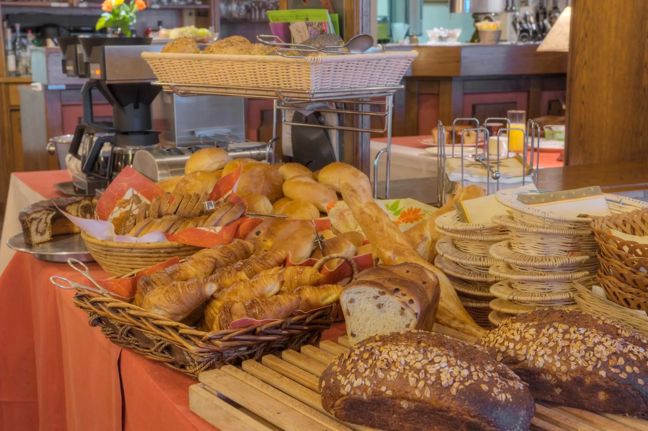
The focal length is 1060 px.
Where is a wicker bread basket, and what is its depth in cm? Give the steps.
Location: (199, 342)
Edges: (90, 325), (327, 328)
Size in the image = sqrt((327 - 90)**2 + (328 - 325)**2) = 237 px
Real size ~ 36.6 cm
Distance = focal length * real size / size in the image = 1060 * 36.6 / 237 = 163.7 cm
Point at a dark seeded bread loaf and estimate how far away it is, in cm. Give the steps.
Location: (424, 387)
Edges: (321, 377), (531, 398)
Size in the image = sqrt((531 - 321)**2 + (398 - 377)**2) = 211 px
Real size ~ 28.0 cm
Distance = focal length * real size / size in the image = 1060 * 28.0 / 211 = 140.7 cm
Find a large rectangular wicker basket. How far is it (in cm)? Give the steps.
Location: (282, 72)
Edges: (151, 68), (406, 70)
Size in the image = sqrt((406 - 151)**2 + (70 - 68)**2) = 255 px
Real size ~ 50.3 cm
Distance = focal length * real size / size in the image = 1060 * 50.3 / 255 = 209.1 cm
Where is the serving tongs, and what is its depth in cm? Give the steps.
Location: (300, 48)
Edges: (256, 39), (383, 46)
Size in the image = sqrt((383 - 256)**2 + (46 - 39)**2) = 127 px
Real size ~ 25.4 cm
Distance = focal length * real size / size in the image = 1060 * 25.4 / 127 = 212.0 cm
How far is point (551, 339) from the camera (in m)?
1.48
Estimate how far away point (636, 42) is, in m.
2.66
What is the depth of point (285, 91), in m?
2.04
